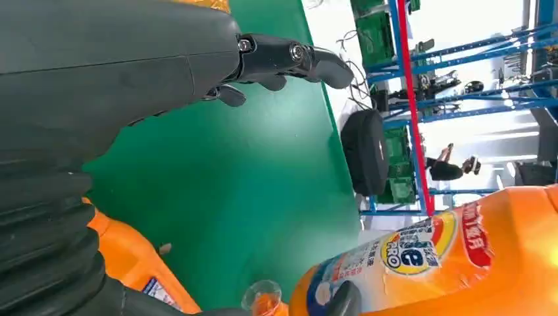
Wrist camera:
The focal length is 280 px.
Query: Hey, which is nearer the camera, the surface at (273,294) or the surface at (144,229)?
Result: the surface at (144,229)
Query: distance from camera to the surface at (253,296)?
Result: 44.0 cm
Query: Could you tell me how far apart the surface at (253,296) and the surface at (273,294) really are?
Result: 4.7 cm
